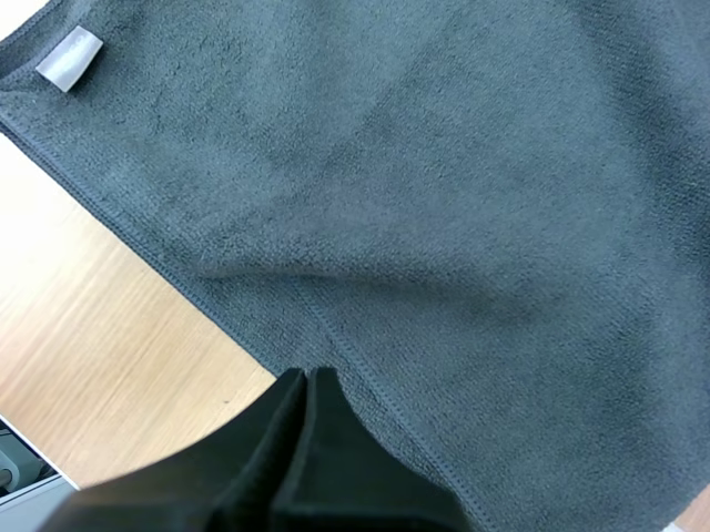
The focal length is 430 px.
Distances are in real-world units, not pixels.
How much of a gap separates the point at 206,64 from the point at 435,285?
16.3 cm

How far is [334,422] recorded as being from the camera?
8.2 centimetres

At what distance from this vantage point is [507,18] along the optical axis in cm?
21.2

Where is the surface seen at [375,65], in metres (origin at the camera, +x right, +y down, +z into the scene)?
(0.009, -0.102, 0.213)

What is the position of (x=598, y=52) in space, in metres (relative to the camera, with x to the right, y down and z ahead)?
(0.116, -0.105, 0.206)

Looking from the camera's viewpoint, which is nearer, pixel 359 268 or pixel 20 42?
pixel 359 268

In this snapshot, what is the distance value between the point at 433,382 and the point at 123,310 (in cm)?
15.3

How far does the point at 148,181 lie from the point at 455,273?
0.502ft

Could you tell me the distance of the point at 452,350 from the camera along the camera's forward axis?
19.3 cm

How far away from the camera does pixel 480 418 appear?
7.37 inches

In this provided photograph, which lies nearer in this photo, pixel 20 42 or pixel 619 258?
pixel 619 258

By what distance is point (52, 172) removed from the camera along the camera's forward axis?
21.7 centimetres

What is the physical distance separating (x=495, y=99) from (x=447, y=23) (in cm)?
4.7

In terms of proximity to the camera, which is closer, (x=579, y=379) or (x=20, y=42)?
(x=579, y=379)

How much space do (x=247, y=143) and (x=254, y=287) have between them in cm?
7.2

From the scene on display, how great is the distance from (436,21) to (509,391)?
7.20 inches

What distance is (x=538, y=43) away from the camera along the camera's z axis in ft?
0.686

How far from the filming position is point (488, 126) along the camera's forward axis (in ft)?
0.675

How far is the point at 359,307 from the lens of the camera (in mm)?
200

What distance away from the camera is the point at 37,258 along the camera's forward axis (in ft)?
0.710

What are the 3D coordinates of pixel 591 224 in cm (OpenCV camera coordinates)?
(10.7, -2.1, 19.5)
